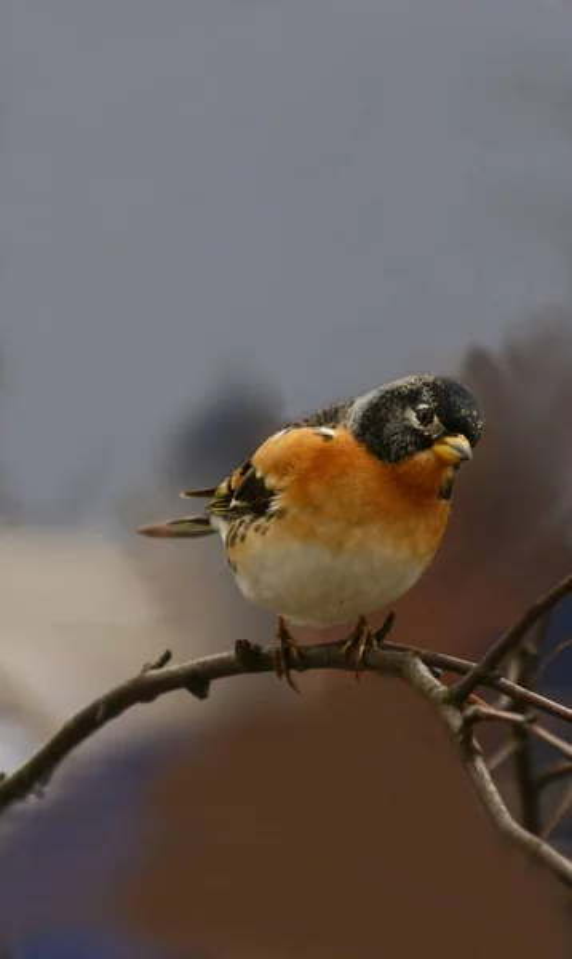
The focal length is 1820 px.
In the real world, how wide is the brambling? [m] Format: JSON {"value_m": 0.06}
